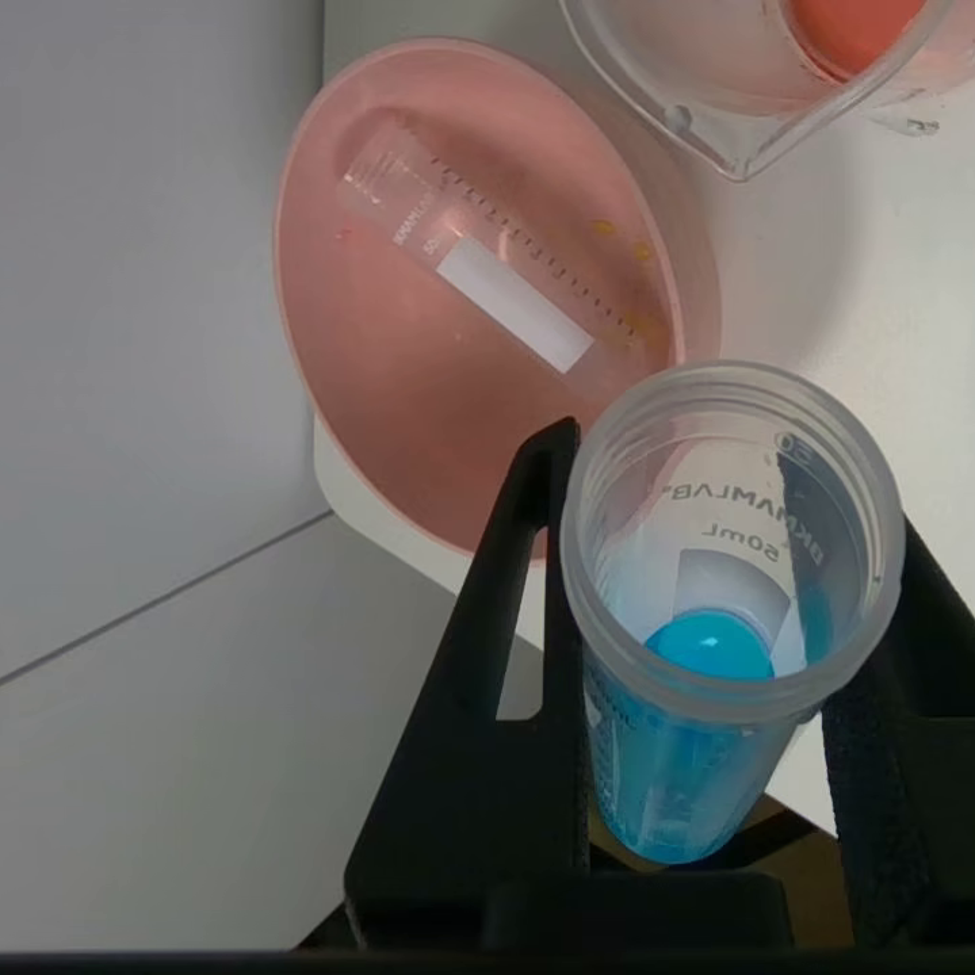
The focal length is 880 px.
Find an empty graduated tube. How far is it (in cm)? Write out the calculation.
Pixel: (484, 257)
Edges: (474, 302), (531, 232)
Size in pixels = √((531 − 474)² + (302 − 232)²) = 90 px
Actual size ≈ 2.9 cm
Distance from the camera = focal length × actual size ÷ size in pixels = 880 × 2.9 ÷ 90 = 28.4 cm
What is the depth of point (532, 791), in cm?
7.3
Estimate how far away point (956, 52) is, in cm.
22.4
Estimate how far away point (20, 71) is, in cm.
24.9
